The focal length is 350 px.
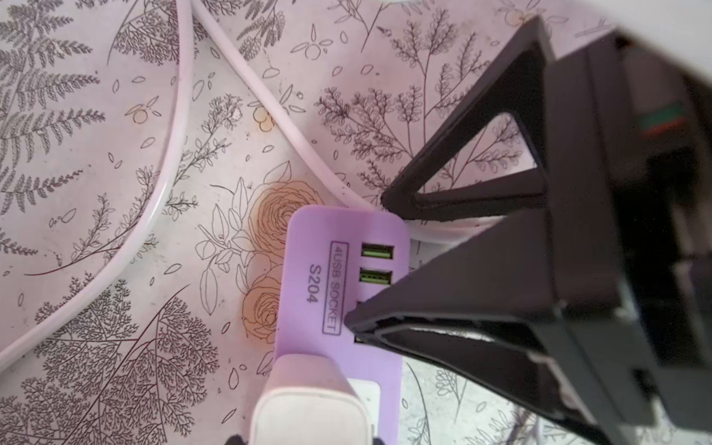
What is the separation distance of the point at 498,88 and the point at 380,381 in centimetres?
10.1

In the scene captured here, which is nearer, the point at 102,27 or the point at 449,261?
the point at 449,261

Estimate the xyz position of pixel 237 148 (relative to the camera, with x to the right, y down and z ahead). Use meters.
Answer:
(-0.059, -0.034, 0.172)

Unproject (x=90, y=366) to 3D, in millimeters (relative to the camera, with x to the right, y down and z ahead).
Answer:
(-121, 61, 142)

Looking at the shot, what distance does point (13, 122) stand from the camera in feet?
0.53

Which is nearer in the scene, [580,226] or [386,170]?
[580,226]

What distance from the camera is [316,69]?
0.18 m

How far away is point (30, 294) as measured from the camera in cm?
14.5

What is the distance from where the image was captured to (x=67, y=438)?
5.30 inches

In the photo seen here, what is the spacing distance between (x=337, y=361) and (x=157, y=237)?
101mm

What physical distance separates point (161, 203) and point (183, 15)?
0.09 m

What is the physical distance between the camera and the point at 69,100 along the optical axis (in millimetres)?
167

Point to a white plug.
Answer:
[303,411]

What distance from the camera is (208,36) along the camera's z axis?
183 millimetres

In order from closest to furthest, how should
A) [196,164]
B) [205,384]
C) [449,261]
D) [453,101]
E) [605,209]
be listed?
[605,209]
[449,261]
[205,384]
[196,164]
[453,101]

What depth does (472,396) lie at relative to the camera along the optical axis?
0.16 m

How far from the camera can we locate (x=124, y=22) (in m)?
0.18

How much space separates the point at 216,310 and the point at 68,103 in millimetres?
125
